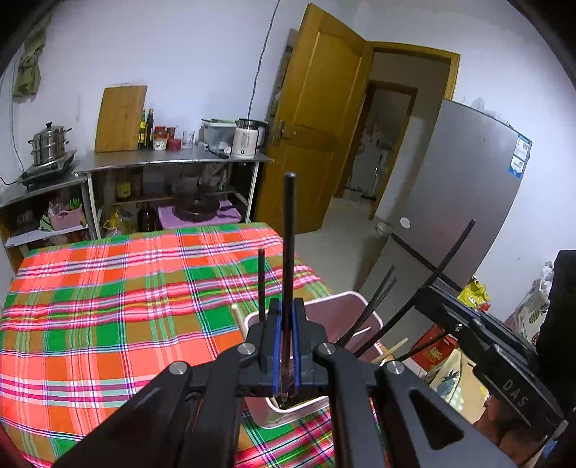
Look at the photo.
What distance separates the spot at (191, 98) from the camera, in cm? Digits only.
115.4
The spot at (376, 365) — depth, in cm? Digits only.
6.9
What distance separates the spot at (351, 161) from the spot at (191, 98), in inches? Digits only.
103.5
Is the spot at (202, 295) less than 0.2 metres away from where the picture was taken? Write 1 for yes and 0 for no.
0
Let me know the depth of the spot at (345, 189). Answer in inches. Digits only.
134.3
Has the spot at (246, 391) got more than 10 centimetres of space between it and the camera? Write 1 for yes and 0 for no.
0
